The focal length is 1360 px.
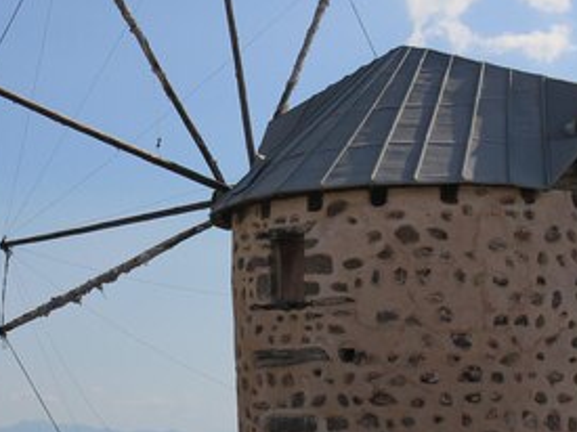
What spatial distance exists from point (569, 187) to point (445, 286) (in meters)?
2.14

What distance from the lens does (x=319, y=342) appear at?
16913 millimetres

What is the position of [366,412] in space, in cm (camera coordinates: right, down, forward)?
(94, 237, 1649)

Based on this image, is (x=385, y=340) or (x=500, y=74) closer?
(x=385, y=340)

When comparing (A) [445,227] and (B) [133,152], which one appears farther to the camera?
(B) [133,152]

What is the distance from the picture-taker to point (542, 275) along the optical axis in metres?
16.8

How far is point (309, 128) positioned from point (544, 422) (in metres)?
5.79

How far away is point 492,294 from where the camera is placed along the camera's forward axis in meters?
16.6

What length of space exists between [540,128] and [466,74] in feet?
6.88

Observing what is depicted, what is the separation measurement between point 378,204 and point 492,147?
5.71ft

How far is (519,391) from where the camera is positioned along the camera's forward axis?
53.9 feet

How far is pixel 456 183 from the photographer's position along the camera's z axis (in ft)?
54.6

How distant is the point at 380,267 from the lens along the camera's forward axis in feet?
54.8

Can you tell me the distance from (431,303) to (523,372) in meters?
1.37

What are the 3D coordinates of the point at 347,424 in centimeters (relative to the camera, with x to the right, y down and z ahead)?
(71, 254, 1657)

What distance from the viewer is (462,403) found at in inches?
642

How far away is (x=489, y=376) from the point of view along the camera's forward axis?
16.4 m

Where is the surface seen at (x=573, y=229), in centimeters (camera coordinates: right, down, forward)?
(357, 17, 1721)

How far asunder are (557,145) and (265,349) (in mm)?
4546

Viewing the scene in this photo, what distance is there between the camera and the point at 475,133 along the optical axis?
17812 millimetres
